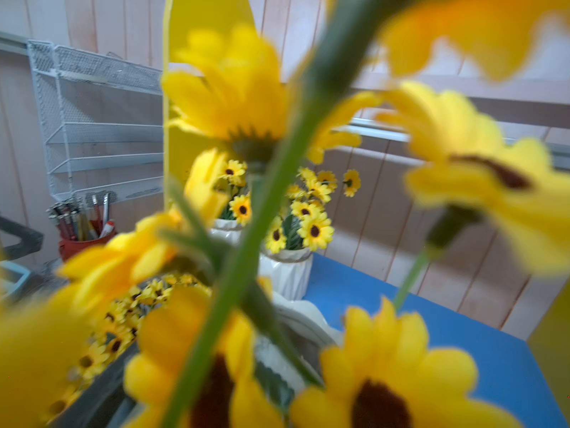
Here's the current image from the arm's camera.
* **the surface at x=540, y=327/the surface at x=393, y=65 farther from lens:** The surface at x=540, y=327
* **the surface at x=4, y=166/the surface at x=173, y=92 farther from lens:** The surface at x=4, y=166
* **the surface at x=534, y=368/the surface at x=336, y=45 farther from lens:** The surface at x=534, y=368
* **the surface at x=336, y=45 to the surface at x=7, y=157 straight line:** 730 millimetres
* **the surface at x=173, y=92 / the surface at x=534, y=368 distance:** 474 millimetres
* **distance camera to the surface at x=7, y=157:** 442 millimetres
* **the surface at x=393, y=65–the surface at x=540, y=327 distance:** 462 millimetres
